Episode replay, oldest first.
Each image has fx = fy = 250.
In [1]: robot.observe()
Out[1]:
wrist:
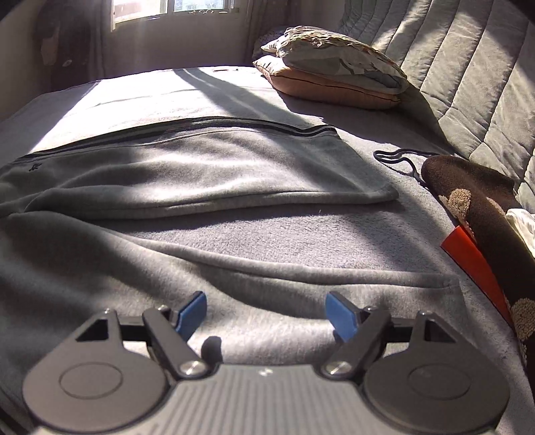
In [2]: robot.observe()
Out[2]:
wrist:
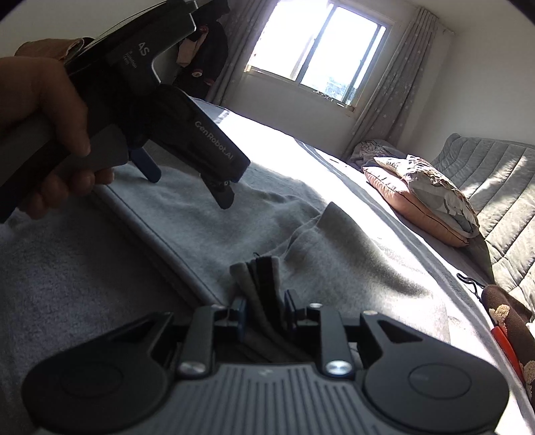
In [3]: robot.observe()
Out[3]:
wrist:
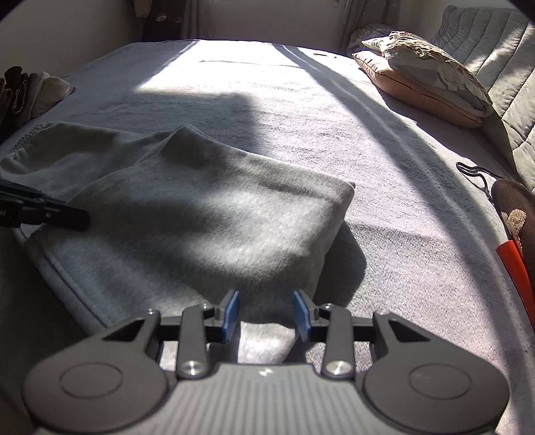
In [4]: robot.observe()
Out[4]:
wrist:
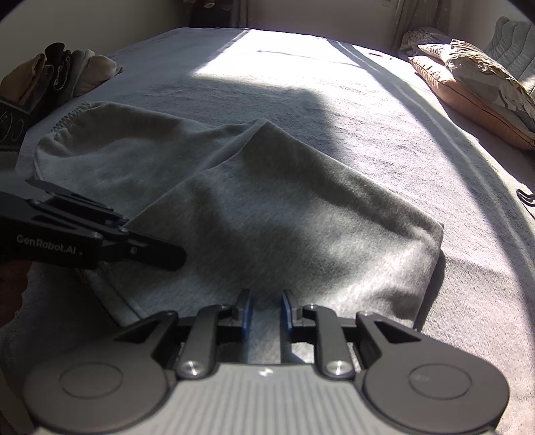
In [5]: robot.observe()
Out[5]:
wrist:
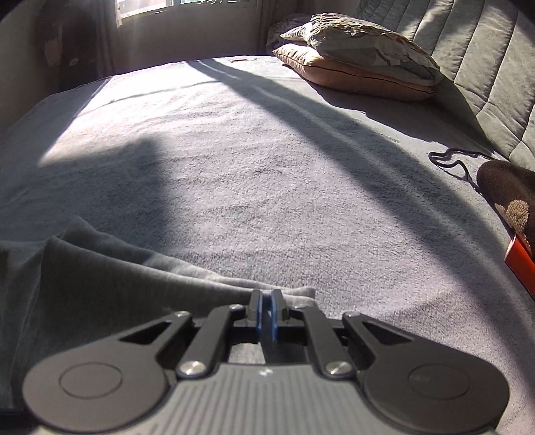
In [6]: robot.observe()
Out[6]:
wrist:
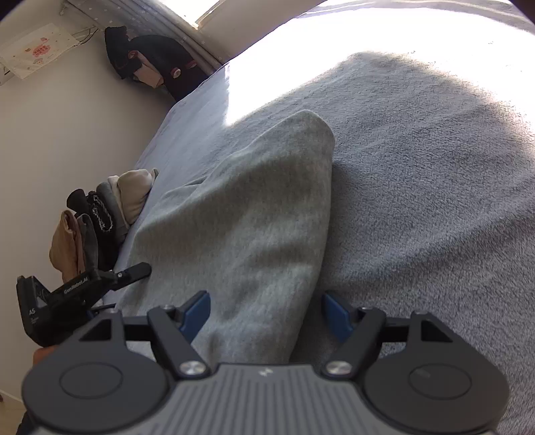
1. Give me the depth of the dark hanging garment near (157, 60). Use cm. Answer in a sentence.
Seen from the camera, the dark hanging garment near (157, 60) lies at a depth of 172.4 cm.
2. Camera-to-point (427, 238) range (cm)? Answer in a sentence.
Seen from the camera, point (427, 238) lies at a depth of 12.5 cm.
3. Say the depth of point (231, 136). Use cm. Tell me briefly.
Along the camera's viewing axis, point (231, 136) is 42.6 cm out.
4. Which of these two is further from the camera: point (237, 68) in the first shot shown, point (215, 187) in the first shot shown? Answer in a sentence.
Comparing how far point (237, 68) in the first shot shown and point (215, 187) in the first shot shown are from the camera, the farther is point (237, 68) in the first shot shown.
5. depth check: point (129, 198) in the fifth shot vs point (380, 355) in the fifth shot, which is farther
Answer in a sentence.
Between point (129, 198) in the fifth shot and point (380, 355) in the fifth shot, the object deeper in the scene is point (129, 198) in the fifth shot.
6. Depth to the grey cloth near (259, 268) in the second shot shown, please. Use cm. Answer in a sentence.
The grey cloth near (259, 268) in the second shot shown has a depth from the camera of 13.9 cm.
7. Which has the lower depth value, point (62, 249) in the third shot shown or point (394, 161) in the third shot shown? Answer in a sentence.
Of point (62, 249) in the third shot shown and point (394, 161) in the third shot shown, the camera is closer to point (62, 249) in the third shot shown.
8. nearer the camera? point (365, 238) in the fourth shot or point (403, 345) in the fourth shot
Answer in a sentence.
Between point (365, 238) in the fourth shot and point (403, 345) in the fourth shot, the one closer to the camera is point (403, 345) in the fourth shot.
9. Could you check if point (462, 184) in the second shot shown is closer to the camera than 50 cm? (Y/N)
N
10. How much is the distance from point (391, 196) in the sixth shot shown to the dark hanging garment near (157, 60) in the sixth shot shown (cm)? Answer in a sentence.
The distance from point (391, 196) in the sixth shot shown to the dark hanging garment near (157, 60) in the sixth shot shown is 249.5 cm.
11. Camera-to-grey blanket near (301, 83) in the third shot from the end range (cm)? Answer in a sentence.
The grey blanket near (301, 83) in the third shot from the end lies at roughly 45.4 cm from the camera.
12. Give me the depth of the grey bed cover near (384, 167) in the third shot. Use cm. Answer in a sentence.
The grey bed cover near (384, 167) in the third shot has a depth from the camera of 31.9 cm.
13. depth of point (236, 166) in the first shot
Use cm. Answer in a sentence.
From where the picture was taken, point (236, 166) in the first shot is about 30.0 cm away.
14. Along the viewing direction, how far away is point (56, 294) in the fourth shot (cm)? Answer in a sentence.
The distance between the lens and point (56, 294) in the fourth shot is 15.0 cm.
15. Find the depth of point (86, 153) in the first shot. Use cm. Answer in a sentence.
Seen from the camera, point (86, 153) in the first shot lies at a depth of 31.6 cm.
